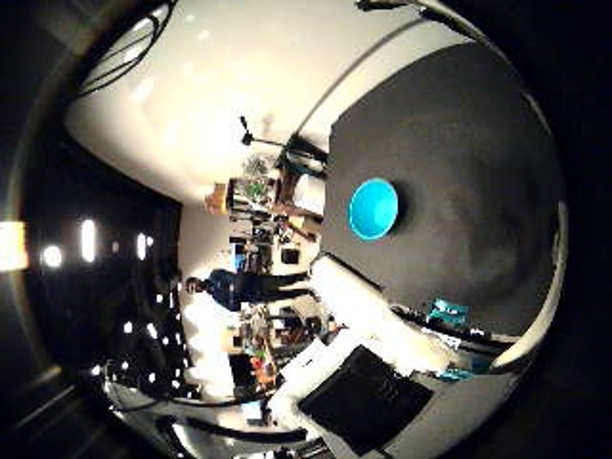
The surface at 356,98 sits 60 centimetres from the camera.
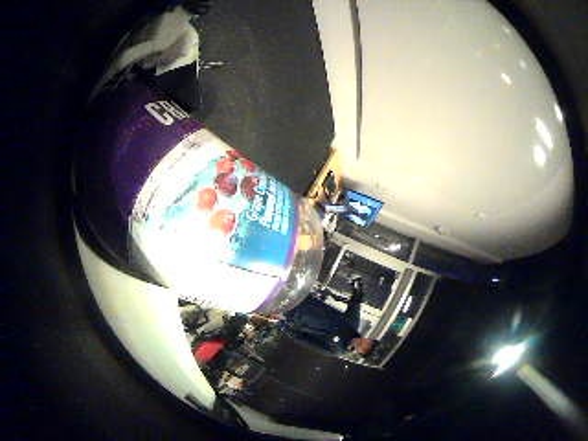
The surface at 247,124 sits 32 centimetres from the camera.
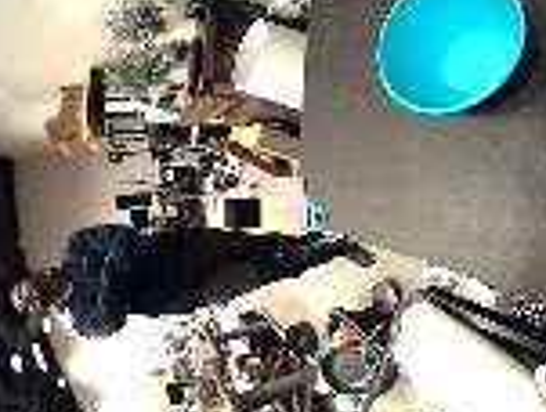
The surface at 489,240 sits 26 centimetres from the camera.
